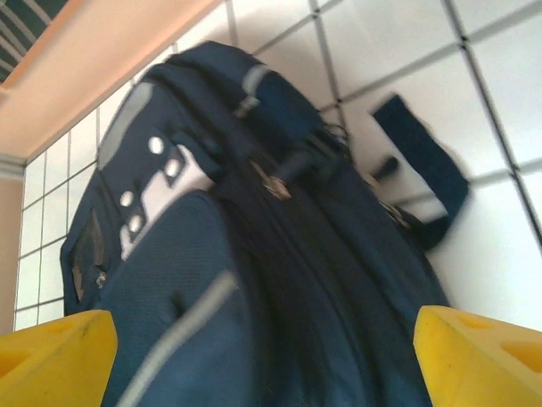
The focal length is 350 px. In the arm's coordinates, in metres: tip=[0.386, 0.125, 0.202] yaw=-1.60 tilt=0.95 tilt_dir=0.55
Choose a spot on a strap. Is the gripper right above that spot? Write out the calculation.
Strap: at (430, 161)
Spot straight below the gripper: (394, 312)
Error right in the image ≈ 0.014 m
Error up in the image ≈ 0.098 m
Image right, in the arm's axes = (cos(yaw), sin(yaw)) = (cos(-1.60), sin(-1.60)) = (-0.029, -1.000)
Image up, in the arm's axes = (-sin(yaw), cos(yaw)) = (1.000, -0.029)
Move = error right * image right + error up * image up = 0.014 * (-0.029, -1.000) + 0.098 * (1.000, -0.029) = (0.098, -0.017) m
Target = tip + move = (0.386, 0.125) + (0.098, -0.017) = (0.484, 0.108) m
Length of the move = sqrt(0.098^2 + (-0.017)^2) = 0.099 m
Lined up (within 0.02 m)? 0.099 >= 0.02, so no
